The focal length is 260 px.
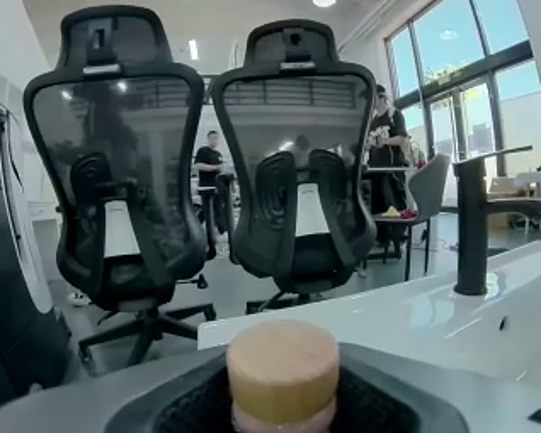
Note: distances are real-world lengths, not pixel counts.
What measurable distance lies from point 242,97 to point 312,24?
319 millimetres

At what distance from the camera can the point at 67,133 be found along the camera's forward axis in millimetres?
598

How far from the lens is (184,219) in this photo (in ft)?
2.617

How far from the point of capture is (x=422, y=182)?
1.324 m

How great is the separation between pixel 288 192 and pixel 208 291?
1.154 meters

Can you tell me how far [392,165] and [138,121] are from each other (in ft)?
6.179

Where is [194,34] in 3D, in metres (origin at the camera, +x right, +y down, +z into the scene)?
(-1.727, -4.028, 4.932)

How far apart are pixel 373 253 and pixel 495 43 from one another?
447.3 centimetres

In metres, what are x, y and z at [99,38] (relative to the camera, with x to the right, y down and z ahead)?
(-0.429, -0.440, 0.501)

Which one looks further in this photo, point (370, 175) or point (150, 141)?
point (370, 175)

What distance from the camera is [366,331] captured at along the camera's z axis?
0.774 ft

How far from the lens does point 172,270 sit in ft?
2.461

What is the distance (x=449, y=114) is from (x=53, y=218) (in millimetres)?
6274

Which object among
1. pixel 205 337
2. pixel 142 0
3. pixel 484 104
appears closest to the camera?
pixel 205 337

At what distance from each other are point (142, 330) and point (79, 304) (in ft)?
2.690

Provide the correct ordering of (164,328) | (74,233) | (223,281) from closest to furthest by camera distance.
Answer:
1. (74,233)
2. (164,328)
3. (223,281)

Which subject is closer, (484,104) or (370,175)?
(370,175)

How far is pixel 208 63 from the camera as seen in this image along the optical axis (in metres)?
5.262

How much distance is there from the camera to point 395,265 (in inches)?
71.60

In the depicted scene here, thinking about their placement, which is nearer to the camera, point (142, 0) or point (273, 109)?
point (273, 109)

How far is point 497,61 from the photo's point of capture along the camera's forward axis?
2.963m

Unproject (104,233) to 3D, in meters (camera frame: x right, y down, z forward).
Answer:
(-0.463, 0.046, 0.655)

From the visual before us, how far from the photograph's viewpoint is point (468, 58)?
347.8cm
